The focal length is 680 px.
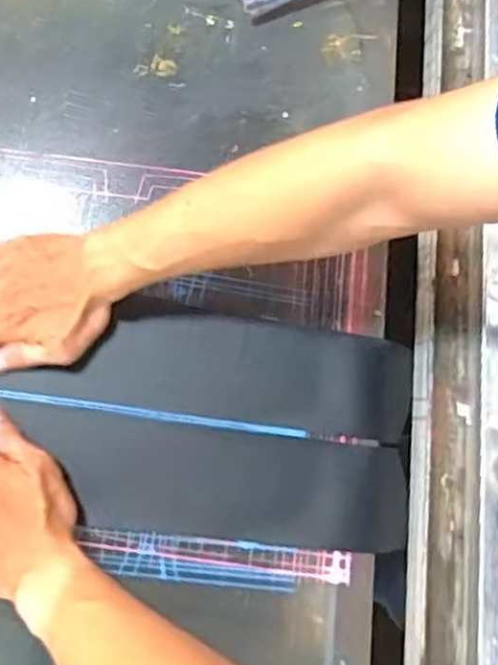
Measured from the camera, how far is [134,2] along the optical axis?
60.8cm

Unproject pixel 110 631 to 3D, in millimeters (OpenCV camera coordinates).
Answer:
(-88, 180, 440)

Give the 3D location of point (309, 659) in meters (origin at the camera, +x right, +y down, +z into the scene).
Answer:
(0.042, 0.256, 0.605)

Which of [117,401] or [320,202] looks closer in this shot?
[320,202]

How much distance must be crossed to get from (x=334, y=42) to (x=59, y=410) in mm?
424

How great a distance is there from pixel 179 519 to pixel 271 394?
0.428ft

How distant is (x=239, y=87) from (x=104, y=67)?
0.425ft

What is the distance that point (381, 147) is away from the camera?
15.36 inches

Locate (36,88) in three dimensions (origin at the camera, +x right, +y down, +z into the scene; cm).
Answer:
(-19.7, -22.7, 58.6)

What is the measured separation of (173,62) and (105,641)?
18.63 inches

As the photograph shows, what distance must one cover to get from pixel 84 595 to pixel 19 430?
0.153 meters

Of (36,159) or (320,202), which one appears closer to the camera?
(320,202)

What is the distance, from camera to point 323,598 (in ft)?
1.981

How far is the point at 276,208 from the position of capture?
17.13 inches

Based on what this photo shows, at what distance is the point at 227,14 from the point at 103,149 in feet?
0.595

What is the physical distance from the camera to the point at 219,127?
0.610 metres

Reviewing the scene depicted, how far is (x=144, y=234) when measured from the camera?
1.572 ft

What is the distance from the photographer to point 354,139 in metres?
0.404

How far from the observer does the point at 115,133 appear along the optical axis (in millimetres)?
594

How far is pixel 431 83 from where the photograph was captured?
2.176ft
